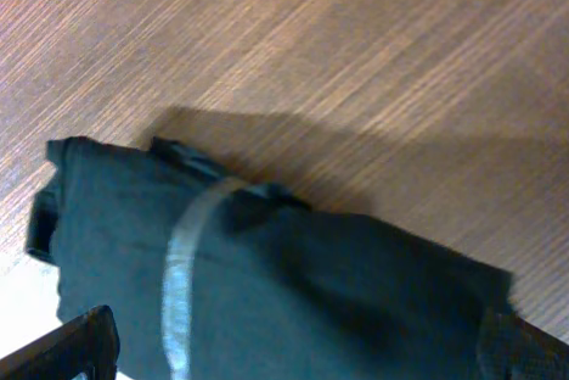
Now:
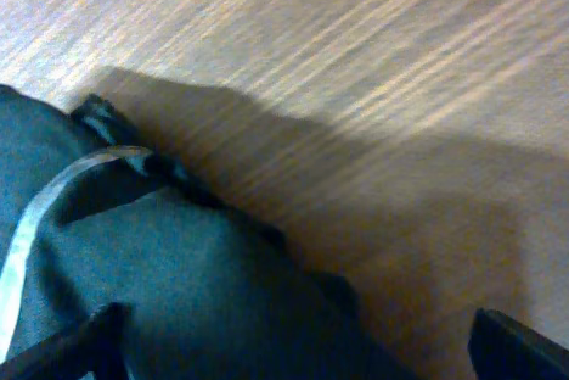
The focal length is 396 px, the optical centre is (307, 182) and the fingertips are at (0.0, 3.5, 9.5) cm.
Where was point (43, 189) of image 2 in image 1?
[182, 218]
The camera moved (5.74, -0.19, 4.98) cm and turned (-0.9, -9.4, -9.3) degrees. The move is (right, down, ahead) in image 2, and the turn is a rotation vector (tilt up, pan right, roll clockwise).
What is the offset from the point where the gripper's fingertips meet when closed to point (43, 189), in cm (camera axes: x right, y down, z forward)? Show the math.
Match in image 1: (182, 218)
Lens distortion: small
Corrected for the turn = (182, 218) rotated by (0.9, 9.4, 9.3) degrees = (247, 196)
Parallax in x = 247 - 43 = 204 px
Pixels from centre = 247 - 307 = -60 px
Depth = (focal length * move right - pixels from centre * move ahead) / parallax = (396 * 5.74 - (-60) * 4.98) / 204 = (2273.04 - (-298.8)) / 204 = 2571.84 / 204 = 12.6 cm
Right of the camera = (x - centre x) * depth / focal length = (43 - 307) * 12.6 / 396 = -8.4 cm
Down from the camera = (y - centre y) * depth / focal length = (189 - 182) * 12.6 / 396 = 0.2 cm
Offset = (right, down, depth) - fingertips = (-8.4, 0.2, 12.6) - (0.0, 3.5, 9.5) = (-8.4, -3.3, 3.1) cm
If I closed now, would that point be between the fingertips? no
